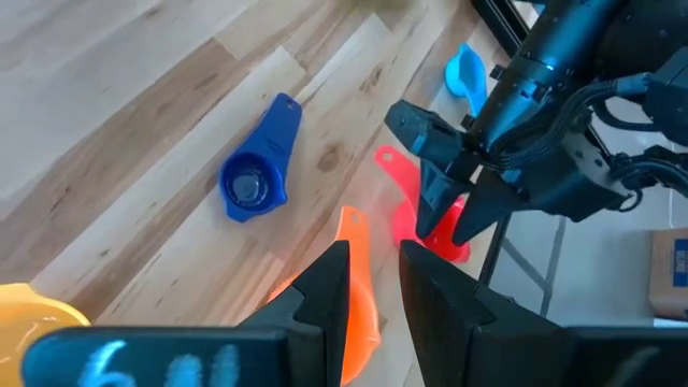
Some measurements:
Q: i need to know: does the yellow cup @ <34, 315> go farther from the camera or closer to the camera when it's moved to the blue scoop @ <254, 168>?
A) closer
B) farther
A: B) farther
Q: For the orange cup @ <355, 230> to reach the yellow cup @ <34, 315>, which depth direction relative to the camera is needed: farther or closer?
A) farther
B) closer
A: B) closer
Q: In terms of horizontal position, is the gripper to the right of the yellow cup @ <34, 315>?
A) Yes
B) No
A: A) Yes
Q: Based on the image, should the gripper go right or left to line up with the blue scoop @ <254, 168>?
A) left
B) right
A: A) left
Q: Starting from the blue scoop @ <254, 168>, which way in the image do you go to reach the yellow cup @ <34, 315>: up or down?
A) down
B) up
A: A) down
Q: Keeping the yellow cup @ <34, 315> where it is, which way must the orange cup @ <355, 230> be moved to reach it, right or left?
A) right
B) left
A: B) left
